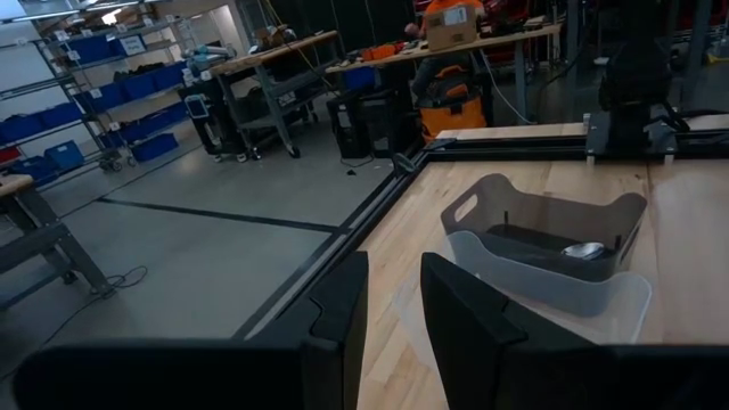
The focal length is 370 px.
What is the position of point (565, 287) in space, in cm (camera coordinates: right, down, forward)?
(20.0, 8.0, 36.9)

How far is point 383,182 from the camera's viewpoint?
2.755 meters

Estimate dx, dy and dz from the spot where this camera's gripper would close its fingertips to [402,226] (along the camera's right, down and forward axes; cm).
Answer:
(5.0, 1.1, 50.7)

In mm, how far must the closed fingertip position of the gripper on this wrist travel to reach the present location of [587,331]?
345

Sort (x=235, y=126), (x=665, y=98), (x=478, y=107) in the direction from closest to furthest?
(x=665, y=98) < (x=478, y=107) < (x=235, y=126)

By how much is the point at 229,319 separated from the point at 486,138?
5.107ft

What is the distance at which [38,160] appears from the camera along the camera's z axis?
4.260 metres

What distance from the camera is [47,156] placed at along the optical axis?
4.313 metres

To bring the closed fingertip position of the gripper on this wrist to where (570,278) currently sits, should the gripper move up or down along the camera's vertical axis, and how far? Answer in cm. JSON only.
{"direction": "down", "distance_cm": 4.9}

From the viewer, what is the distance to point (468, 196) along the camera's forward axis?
510mm

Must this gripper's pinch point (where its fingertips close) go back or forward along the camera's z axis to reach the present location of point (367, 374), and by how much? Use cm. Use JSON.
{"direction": "forward", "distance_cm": 27.6}

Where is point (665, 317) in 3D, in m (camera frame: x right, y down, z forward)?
(0.291, 0.106, 0.355)

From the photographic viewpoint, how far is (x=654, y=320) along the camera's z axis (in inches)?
13.99

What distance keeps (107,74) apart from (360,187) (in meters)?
4.147

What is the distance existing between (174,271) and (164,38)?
414.1 cm

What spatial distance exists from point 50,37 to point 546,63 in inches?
216.80

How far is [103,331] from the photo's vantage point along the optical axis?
1989 millimetres

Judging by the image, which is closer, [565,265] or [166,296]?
[565,265]

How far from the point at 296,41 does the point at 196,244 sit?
2467mm

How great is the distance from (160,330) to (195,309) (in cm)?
18.9

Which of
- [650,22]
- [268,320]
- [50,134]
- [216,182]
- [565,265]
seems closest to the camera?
[565,265]

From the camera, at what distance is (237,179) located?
142.11 inches

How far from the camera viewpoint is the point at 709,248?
0.414m

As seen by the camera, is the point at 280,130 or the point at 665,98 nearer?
the point at 665,98

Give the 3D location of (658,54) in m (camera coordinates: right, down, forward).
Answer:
(0.427, -0.225, 0.533)

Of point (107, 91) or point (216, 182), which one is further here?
point (107, 91)

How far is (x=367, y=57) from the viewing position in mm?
3097
